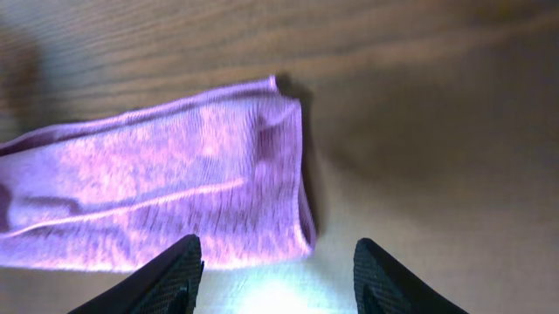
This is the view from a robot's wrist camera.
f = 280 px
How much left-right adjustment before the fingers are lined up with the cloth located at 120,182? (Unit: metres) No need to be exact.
left 0.12 metres
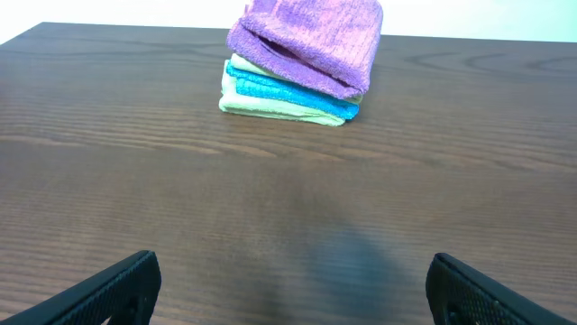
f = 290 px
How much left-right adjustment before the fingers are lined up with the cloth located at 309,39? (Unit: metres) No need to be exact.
right 0.02 metres
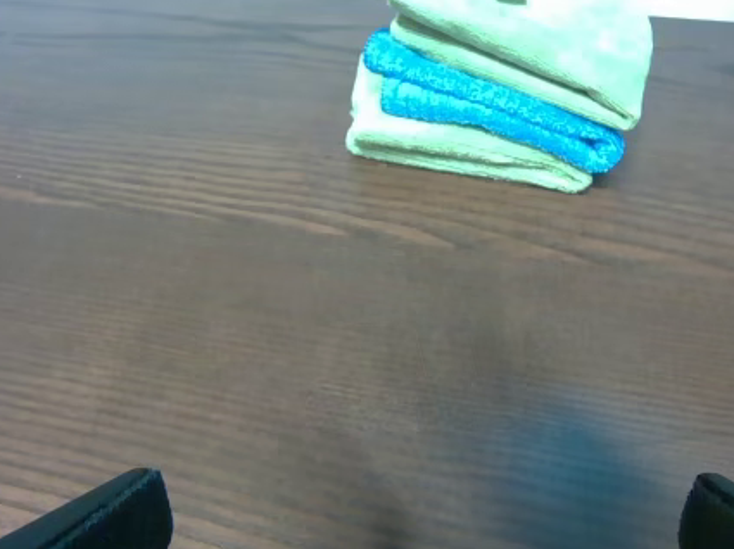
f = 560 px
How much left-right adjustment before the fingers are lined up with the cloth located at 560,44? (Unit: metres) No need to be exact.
right 0.08 metres
